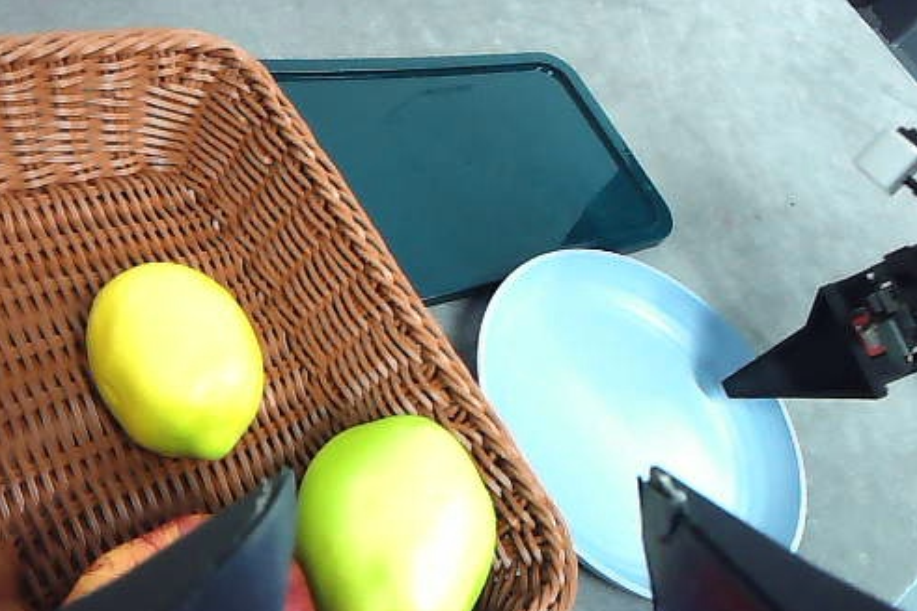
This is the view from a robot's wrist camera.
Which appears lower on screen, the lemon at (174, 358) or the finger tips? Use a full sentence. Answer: The finger tips are lower in the 2D image.
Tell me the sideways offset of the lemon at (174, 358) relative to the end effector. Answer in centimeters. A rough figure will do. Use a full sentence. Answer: With respect to the gripper tips, the lateral displacement of the lemon at (174, 358) is 10 cm to the left.
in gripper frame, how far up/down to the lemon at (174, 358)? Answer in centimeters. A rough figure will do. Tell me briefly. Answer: Go 4 cm down.
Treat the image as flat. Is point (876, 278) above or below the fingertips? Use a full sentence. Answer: Point (876, 278) appears above the fingertips in the image.
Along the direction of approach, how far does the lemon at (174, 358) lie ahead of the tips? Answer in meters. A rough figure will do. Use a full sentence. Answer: Moving straight along its axis, the tool tip reaches the level of the lemon at (174, 358) after 0.15 m.
